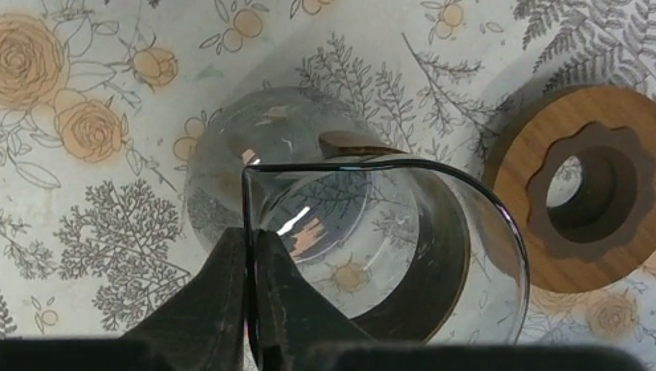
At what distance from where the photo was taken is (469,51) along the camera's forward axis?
27.6 cm

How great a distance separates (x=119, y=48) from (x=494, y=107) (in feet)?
0.58

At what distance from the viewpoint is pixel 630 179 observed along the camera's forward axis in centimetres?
28.8

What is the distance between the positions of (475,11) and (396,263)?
0.397 feet

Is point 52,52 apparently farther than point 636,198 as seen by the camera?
No

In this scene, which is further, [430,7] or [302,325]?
[430,7]

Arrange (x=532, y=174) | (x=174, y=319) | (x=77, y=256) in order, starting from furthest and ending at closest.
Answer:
(x=532, y=174) → (x=77, y=256) → (x=174, y=319)

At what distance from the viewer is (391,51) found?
0.27m

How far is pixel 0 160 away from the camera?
23.0 cm

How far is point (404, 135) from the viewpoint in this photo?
278 mm

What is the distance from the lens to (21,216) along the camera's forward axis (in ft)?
0.78

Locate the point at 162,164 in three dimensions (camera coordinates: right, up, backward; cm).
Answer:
(-7.5, 0.9, -25.0)

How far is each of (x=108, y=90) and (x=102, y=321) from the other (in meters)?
0.11

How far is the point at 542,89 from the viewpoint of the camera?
0.958 ft

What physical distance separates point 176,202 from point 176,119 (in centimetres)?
3.8

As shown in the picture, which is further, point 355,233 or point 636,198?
point 636,198

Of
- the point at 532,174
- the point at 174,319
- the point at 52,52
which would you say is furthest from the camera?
the point at 532,174

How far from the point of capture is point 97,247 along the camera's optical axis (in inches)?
9.87

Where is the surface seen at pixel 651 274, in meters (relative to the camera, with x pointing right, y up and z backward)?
(0.175, -0.049, -0.338)

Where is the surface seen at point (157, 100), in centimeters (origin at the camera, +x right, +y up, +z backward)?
(-7.5, 3.7, -24.2)

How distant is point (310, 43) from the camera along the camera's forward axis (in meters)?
0.26

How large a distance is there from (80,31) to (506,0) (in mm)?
192
